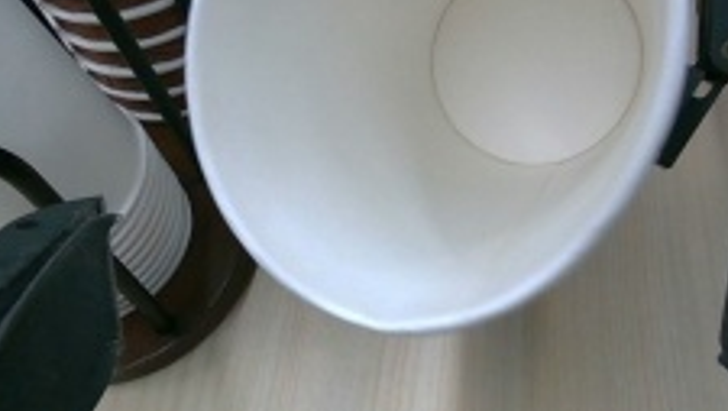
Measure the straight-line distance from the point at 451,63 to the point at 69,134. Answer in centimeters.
Approximately 11.3 centimeters.
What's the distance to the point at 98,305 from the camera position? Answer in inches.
Approximately 3.4 inches.
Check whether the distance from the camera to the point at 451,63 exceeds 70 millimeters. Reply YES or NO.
YES.
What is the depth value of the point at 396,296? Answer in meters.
Approximately 0.131 meters.
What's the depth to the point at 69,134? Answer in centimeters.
Approximately 20.5 centimeters.
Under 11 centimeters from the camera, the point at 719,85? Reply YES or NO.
NO.
